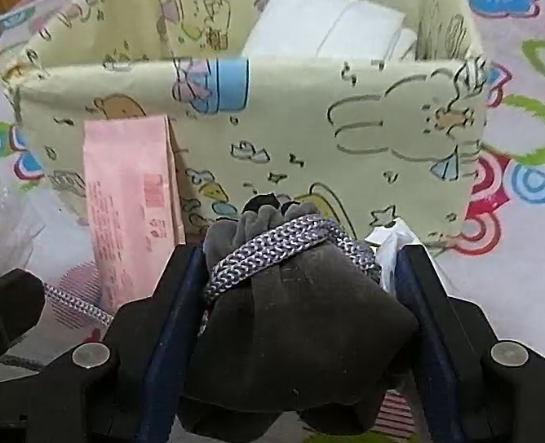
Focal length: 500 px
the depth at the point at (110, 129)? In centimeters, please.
18.7cm.
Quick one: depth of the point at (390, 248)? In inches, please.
4.7in.
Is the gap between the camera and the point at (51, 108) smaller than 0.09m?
No.
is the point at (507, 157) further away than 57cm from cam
No.
